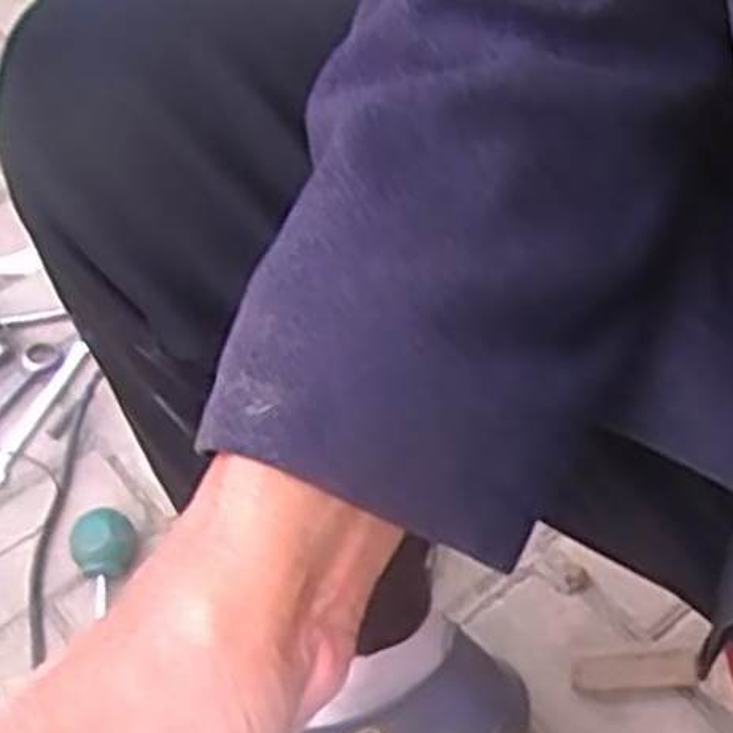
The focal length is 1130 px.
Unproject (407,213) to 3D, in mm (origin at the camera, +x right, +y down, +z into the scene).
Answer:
(11, -40, 295)

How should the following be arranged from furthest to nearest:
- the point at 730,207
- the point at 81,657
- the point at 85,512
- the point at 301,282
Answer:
the point at 85,512 → the point at 730,207 → the point at 301,282 → the point at 81,657

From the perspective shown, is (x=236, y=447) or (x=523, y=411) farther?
(x=523, y=411)

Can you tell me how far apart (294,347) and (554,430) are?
0.082 metres

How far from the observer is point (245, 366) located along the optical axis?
0.283 meters

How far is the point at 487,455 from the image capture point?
0.302 metres

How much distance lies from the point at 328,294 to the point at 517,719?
47.3 cm

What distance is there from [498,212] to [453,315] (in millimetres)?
35

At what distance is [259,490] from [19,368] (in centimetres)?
71.8

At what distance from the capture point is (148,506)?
33.46 inches

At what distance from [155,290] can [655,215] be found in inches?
6.78

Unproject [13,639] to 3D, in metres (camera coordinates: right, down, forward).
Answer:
(-0.246, 0.190, 0.778)

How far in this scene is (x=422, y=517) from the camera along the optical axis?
29.4 cm

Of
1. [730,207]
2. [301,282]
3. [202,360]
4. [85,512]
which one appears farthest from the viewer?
[85,512]

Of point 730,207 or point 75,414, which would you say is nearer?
point 730,207

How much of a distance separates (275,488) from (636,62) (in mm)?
159

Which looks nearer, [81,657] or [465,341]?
[81,657]

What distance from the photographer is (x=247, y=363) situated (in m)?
0.283

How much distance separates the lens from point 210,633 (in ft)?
0.824

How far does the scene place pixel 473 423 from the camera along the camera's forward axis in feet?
0.979

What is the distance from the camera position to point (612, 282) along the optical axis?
0.330m

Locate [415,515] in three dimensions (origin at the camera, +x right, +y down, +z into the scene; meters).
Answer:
(0.013, 0.039, 0.293)

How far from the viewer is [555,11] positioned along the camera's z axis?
1.055 feet
